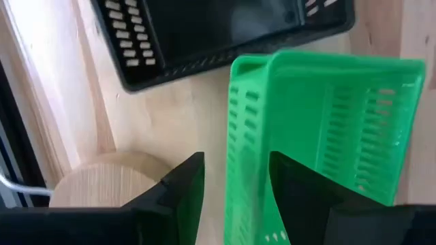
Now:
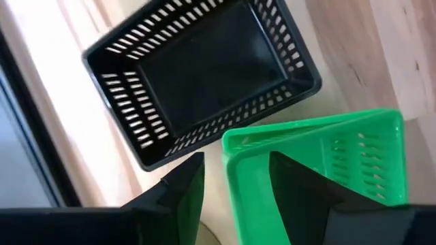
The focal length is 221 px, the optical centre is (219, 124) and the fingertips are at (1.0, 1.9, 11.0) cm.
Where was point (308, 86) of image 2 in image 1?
[336, 23]
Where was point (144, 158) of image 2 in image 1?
[127, 78]
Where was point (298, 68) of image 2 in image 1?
[326, 6]
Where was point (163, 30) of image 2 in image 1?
out of view
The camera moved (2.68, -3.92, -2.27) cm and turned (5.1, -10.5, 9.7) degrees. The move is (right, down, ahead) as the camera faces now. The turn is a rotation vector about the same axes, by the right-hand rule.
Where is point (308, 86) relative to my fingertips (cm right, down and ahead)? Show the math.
In image 1: (336, 23)
Lens distortion: small
With the camera's turn undone = (336, 23) rotated by (-5.1, 10.5, -9.7) degrees = (368, 13)
Shift in y = 13 - 86 = -73 px
Pixels from centre = 13 - 124 = -111 px
Depth = (focal length · move down - pixels from centre · move ahead) / shift = (221 · (-3.92) - (-111) · (-2.27)) / (-73) = (-866.32 - 251.97) / (-73) = -1118.29 / (-73) = 15.3 cm
Right of the camera = (x - centre x) · depth / focal length = (308 - 219) · 15.3 / 221 = 6.2 cm
Down from the camera = (y - centre y) · depth / focal length = (86 - 124) · 15.3 / 221 = -2.6 cm
From the fingertips = (right, down, depth) - fingertips = (6.2, -2.6, 15.3) - (1.0, 1.9, 11.0) = (5.2, -4.5, 4.3) cm
Between the fingers? no
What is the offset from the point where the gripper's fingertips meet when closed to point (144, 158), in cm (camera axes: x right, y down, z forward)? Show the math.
In image 1: (127, 78)
Lens distortion: small
With the camera's turn undone = (127, 78) rotated by (-5.1, 10.5, -9.7) degrees = (168, 112)
Shift in y = 112 - 158 = -46 px
Pixels from centre = 112 - 124 = -12 px
Depth = (focal length · move down - pixels from centre · move ahead) / shift = (221 · (-3.92) - (-12) · (-2.27)) / (-46) = (-866.32 - 27.24) / (-46) = -893.56 / (-46) = 19.4 cm
Right of the camera = (x - centre x) · depth / focal length = (144 - 219) · 19.4 / 221 = -6.6 cm
Down from the camera = (y - centre y) · depth / focal length = (158 - 124) · 19.4 / 221 = 3.0 cm
From the fingertips = (right, down, depth) - fingertips = (-6.6, 3.0, 19.4) - (1.0, 1.9, 11.0) = (-7.6, 1.1, 8.4) cm
Between the fingers? no
